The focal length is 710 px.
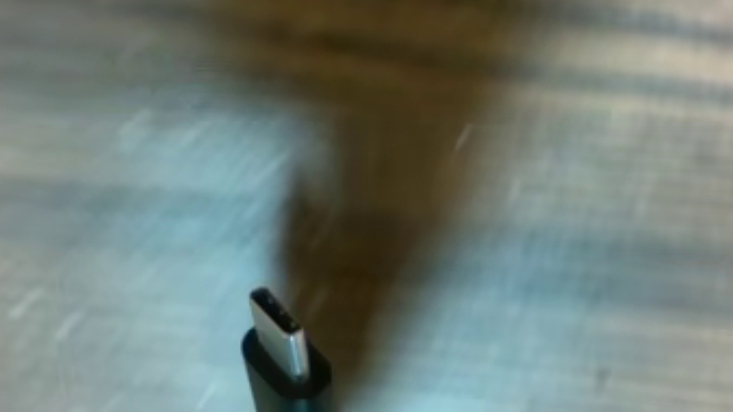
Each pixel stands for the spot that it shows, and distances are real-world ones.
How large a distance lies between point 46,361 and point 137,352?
0.047 feet

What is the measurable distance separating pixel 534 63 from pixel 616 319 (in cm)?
3.7

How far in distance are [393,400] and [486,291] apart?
25mm

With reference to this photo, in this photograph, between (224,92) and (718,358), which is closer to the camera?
(224,92)

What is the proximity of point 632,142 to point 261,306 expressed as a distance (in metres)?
0.05

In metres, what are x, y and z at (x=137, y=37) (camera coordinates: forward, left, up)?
(0.066, 0.022, 0.016)

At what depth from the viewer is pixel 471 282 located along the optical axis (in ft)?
0.28

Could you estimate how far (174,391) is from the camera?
0.10 m

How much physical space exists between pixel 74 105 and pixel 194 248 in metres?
0.02

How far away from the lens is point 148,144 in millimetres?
74

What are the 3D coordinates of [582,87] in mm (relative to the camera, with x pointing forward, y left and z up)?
(68, -20, 11)

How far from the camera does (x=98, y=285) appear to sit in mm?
87

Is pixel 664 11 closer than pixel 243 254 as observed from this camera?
Yes

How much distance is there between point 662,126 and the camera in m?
0.07

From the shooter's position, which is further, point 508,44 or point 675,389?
point 675,389

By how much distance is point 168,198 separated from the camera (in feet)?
0.26

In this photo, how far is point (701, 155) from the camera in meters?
0.07

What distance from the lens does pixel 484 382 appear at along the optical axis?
0.10 metres

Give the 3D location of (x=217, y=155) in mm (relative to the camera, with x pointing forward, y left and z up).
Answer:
(74, 16, 5)

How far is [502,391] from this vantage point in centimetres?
9.6

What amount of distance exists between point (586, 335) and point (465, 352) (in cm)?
1.5
